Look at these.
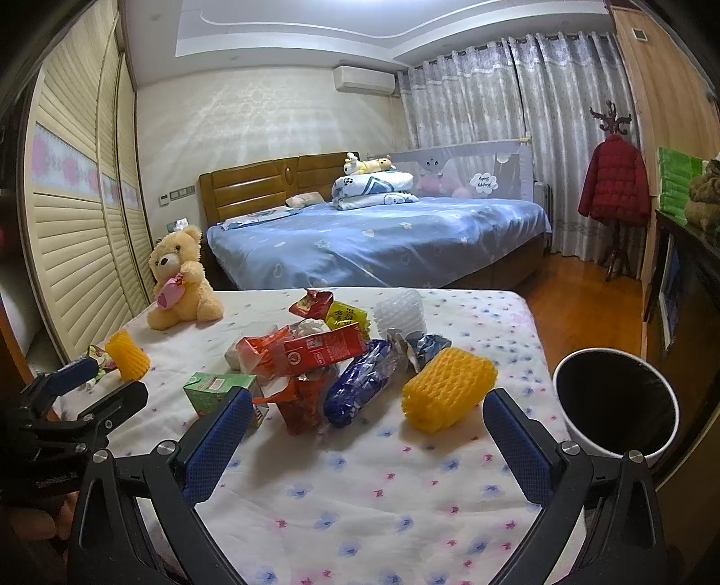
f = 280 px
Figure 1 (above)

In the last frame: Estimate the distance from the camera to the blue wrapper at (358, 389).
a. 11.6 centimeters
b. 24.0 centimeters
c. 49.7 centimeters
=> b
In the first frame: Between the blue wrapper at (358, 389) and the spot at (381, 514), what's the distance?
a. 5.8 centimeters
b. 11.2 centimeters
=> b
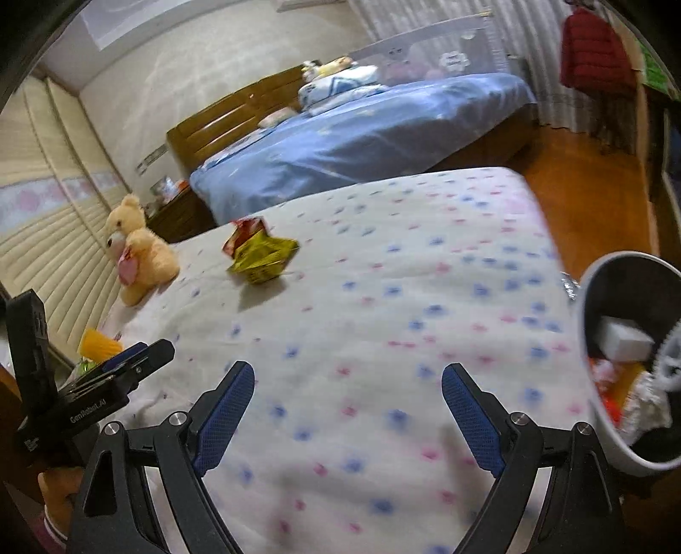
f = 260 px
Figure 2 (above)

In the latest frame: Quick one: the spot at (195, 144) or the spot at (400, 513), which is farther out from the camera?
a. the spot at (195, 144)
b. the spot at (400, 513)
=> a
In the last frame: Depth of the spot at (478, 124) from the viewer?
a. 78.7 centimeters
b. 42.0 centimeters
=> a
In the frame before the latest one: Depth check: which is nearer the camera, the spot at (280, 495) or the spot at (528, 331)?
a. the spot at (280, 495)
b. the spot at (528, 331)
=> a
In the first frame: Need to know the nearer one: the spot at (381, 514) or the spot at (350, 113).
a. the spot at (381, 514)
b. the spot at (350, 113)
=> a
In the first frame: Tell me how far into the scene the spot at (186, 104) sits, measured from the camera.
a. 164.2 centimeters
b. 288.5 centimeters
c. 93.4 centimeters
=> a
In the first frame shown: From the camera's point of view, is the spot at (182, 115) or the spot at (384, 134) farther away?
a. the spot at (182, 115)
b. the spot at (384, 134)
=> b
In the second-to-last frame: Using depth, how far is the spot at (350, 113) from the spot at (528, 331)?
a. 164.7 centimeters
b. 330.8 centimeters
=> b
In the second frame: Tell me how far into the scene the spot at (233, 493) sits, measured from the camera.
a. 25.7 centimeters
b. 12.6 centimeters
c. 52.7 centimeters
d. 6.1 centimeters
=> b
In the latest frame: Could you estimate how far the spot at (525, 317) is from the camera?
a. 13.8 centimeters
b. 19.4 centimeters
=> a
